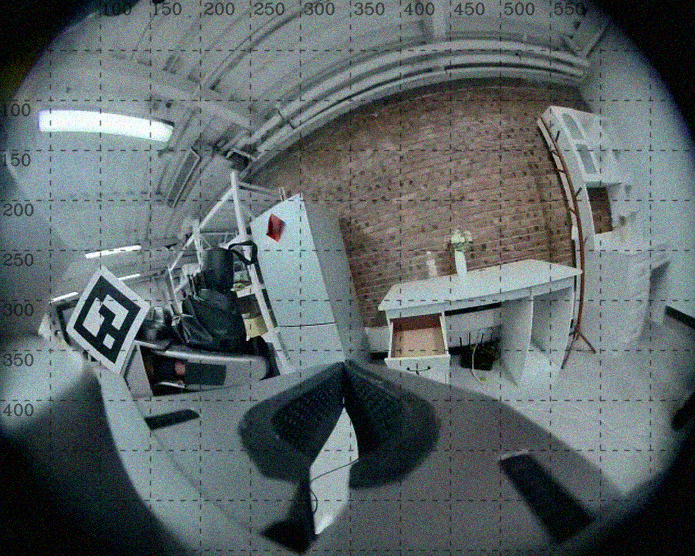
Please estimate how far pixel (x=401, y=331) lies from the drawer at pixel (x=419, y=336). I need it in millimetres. 118 millimetres
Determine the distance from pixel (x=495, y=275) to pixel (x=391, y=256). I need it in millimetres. 785 millimetres
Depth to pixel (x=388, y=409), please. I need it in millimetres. 64 millimetres
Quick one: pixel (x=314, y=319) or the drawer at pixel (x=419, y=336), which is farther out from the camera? Pixel (x=314, y=319)
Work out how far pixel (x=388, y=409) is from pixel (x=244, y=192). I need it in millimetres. 1597 millimetres
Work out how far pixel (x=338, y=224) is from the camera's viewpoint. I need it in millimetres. 1370 millimetres
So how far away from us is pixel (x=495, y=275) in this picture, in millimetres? 819 millimetres
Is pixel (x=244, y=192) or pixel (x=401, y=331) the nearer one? Pixel (x=401, y=331)
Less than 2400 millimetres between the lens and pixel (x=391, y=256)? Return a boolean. True
